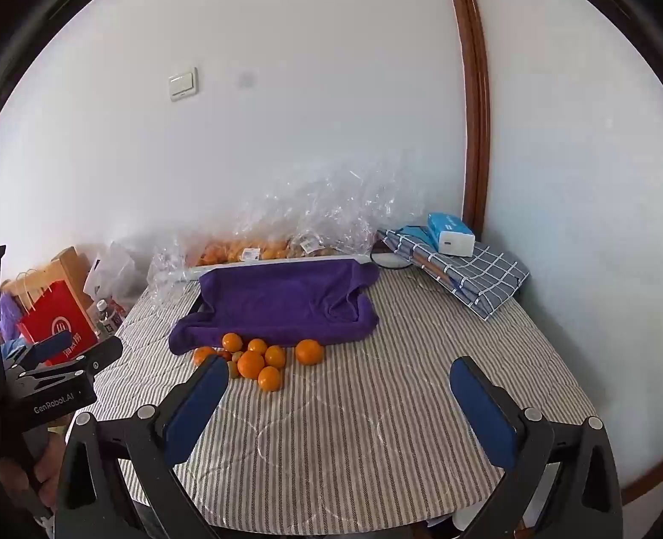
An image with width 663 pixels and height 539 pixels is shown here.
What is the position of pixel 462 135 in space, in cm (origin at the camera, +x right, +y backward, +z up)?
(37.5, -62.1, 39.5)

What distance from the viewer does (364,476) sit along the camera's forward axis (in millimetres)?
224

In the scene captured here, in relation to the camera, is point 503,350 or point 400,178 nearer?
point 503,350

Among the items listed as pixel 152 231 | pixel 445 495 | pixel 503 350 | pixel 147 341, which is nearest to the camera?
pixel 445 495

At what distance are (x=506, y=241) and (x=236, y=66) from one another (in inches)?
33.64

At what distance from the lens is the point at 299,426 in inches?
11.34

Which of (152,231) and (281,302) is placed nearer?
(281,302)

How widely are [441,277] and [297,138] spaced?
1.590 ft

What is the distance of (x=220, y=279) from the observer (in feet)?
1.841

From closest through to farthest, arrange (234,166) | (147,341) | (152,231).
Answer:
1. (147,341)
2. (234,166)
3. (152,231)

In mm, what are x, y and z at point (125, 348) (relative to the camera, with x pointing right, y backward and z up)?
(-437, -406, -159)

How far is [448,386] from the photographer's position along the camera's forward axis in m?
0.315

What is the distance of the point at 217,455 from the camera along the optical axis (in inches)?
9.67

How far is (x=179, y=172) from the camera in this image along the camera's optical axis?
0.624 meters

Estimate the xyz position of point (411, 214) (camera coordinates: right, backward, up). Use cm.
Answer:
(22.4, -70.7, 15.7)

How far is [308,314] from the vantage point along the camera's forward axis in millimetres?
469

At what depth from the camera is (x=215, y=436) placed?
0.882 feet

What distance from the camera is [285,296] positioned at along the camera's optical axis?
1.713 ft

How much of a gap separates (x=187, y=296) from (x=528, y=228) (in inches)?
32.70

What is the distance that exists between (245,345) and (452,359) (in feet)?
1.093

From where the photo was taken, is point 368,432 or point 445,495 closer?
point 445,495

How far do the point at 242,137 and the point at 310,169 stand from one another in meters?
0.206

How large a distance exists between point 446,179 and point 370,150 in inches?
9.47
